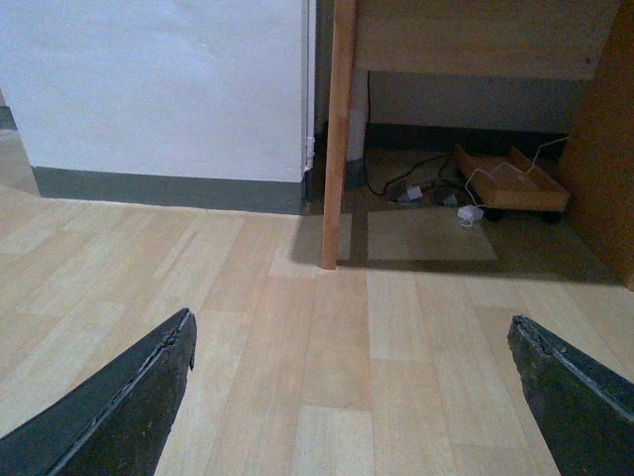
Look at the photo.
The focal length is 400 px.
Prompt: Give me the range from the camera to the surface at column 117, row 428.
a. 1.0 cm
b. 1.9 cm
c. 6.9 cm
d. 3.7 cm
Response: c

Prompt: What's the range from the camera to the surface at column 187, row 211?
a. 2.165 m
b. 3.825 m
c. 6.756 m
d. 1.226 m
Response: d

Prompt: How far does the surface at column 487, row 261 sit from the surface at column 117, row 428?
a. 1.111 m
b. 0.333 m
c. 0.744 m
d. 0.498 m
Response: a

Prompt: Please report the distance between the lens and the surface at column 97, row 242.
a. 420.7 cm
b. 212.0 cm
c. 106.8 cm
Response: c

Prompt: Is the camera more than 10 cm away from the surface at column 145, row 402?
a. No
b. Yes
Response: a

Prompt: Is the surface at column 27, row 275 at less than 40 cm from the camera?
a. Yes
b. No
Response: b

